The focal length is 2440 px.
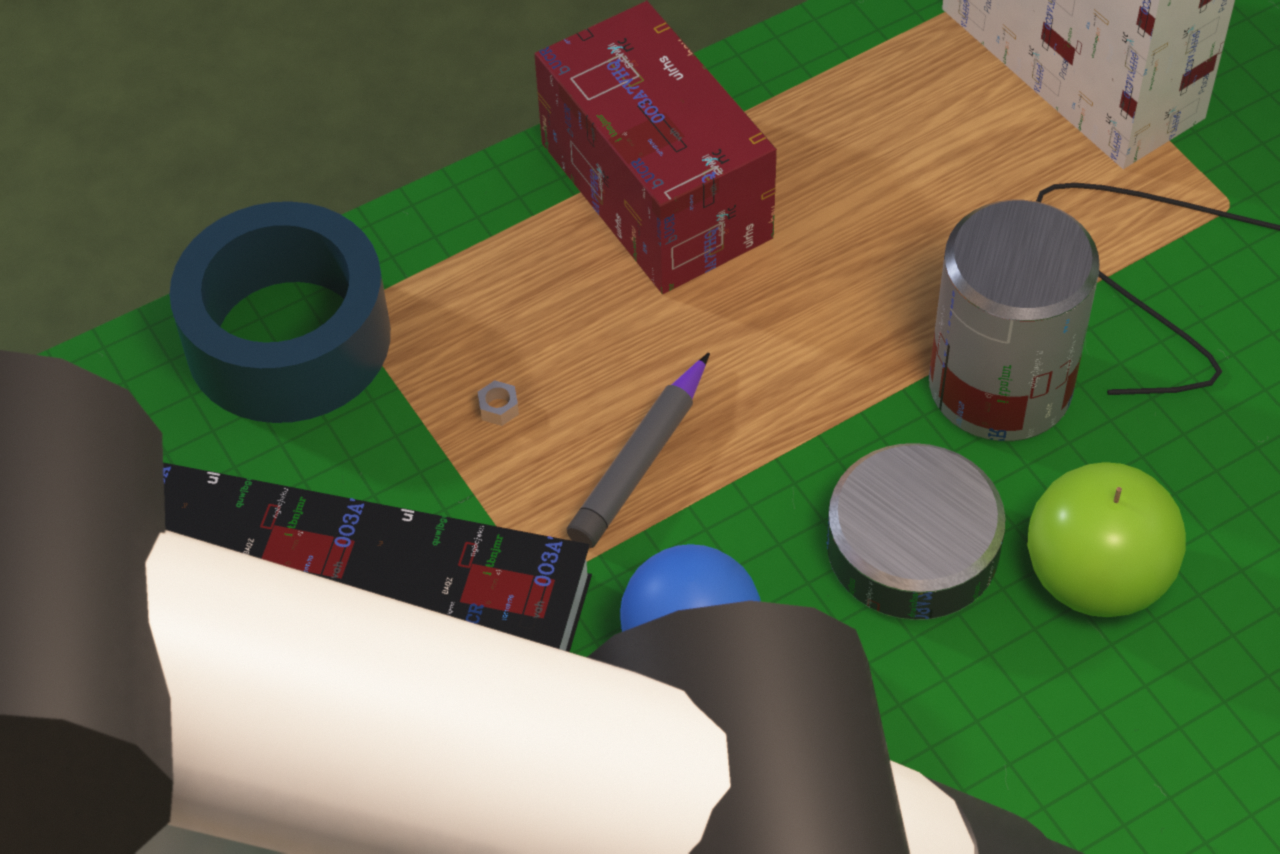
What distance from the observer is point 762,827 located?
62.1 centimetres

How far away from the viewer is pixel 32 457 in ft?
1.799

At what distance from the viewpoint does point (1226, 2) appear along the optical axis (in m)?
1.280

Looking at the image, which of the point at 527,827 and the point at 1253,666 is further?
the point at 1253,666

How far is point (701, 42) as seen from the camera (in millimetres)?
2627

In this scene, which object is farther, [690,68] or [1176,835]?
[690,68]

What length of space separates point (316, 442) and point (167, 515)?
94 millimetres

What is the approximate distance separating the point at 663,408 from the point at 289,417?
193mm

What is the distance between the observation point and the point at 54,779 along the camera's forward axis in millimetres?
535

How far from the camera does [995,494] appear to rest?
1.183m

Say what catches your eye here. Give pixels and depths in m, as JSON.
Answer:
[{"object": "nut", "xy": [498, 393], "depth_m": 1.259}, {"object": "can", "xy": [1012, 319], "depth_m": 1.153}]

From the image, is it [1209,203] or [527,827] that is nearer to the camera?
[527,827]

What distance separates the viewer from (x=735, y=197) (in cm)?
126.9

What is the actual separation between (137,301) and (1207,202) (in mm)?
1382

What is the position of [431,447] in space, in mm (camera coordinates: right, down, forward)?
(-107, 10, 1247)

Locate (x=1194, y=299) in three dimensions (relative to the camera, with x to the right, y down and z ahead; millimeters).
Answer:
(293, -67, 1289)

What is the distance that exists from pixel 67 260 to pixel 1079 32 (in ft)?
4.681

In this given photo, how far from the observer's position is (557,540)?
117.9 centimetres
